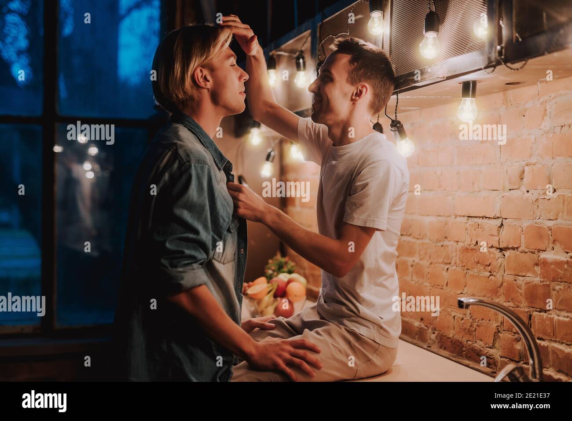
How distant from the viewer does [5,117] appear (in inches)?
119

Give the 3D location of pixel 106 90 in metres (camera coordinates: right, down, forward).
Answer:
(-1.30, -0.86, 3.30)

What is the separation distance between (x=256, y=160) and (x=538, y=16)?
6.97 ft

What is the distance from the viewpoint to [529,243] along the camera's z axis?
1565 mm

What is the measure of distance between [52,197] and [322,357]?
7.81 ft

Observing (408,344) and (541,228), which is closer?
(541,228)

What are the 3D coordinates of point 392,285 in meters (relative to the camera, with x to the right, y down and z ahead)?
(0.36, 0.25, 1.55)

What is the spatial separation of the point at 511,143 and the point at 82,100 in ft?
9.16

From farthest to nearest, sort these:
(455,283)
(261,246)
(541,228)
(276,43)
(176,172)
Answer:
(261,246) > (276,43) > (455,283) > (541,228) > (176,172)

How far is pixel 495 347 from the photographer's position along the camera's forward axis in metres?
1.70

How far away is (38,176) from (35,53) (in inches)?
33.0

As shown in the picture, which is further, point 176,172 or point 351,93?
point 351,93

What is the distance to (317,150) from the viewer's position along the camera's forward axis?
6.07ft

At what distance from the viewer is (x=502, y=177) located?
5.44 feet

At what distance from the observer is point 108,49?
332 cm

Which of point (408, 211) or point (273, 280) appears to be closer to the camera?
point (408, 211)

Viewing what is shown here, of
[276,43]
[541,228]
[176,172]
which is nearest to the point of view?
[176,172]

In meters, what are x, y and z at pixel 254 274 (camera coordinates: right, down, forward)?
(-0.21, 0.43, 3.09)

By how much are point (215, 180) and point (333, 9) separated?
3.36 ft

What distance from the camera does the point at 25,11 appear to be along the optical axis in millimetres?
3098

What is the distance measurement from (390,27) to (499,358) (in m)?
1.26

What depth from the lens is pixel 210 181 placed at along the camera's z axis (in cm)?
123

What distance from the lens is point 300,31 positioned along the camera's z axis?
2.11 meters
